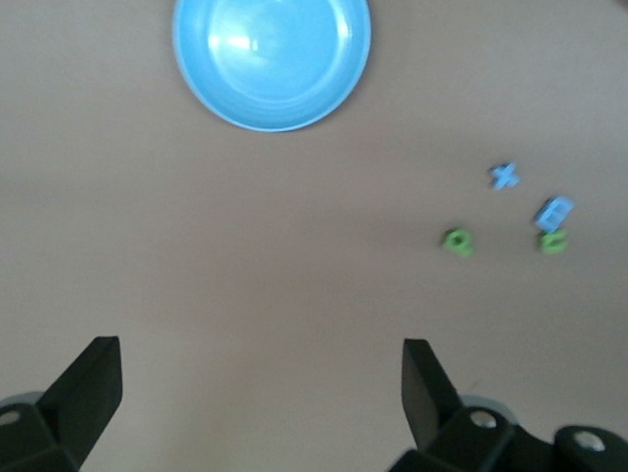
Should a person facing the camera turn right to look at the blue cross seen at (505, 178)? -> No.
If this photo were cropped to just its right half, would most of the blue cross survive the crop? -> Yes.
